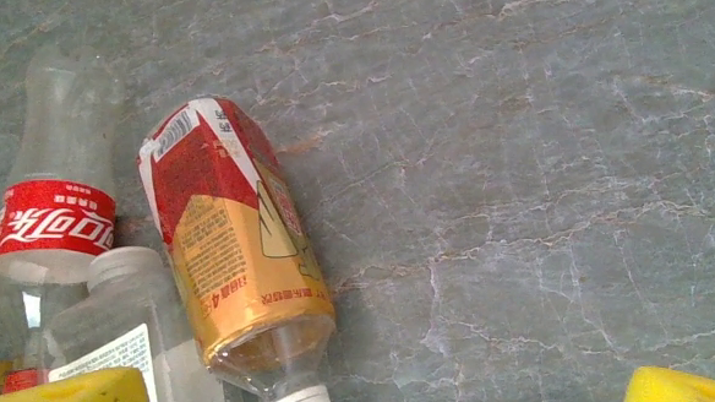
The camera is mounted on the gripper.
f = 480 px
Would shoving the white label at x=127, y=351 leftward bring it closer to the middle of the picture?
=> no
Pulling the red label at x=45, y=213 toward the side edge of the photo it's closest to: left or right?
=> left
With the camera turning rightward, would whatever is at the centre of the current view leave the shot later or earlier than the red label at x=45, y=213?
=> later
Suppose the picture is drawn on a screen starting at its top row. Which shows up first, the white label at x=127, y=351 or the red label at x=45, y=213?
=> the red label
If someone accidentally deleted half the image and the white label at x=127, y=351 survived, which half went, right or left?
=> right
